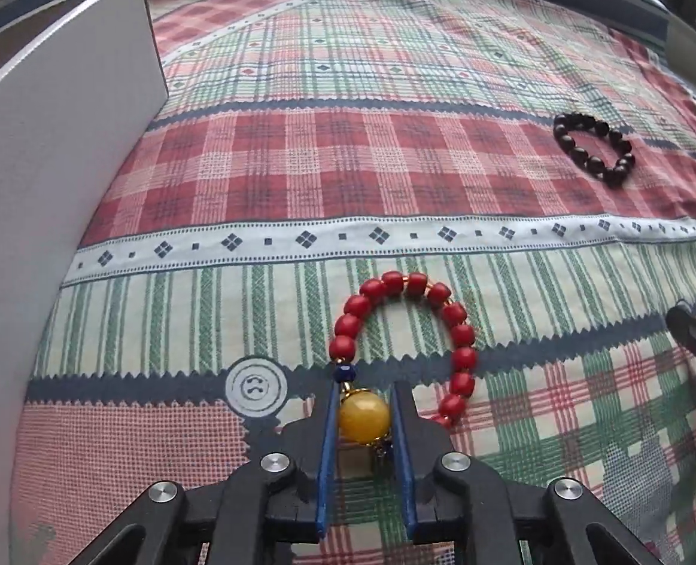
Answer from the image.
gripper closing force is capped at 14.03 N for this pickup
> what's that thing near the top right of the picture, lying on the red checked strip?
a black beaded bracelet
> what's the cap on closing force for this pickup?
14.03 N
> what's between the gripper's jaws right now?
a yellow bead on a bracelet
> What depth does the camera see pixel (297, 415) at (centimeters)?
12.7 centimeters
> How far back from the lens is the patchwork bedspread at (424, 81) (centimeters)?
23.5 centimeters
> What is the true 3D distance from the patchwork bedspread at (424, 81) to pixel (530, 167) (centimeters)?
10.0 centimeters
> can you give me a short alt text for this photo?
a robot gripper reaches for a red beaded bracelet on a patchwork-patterned cloth.
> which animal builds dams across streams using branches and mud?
a beaver
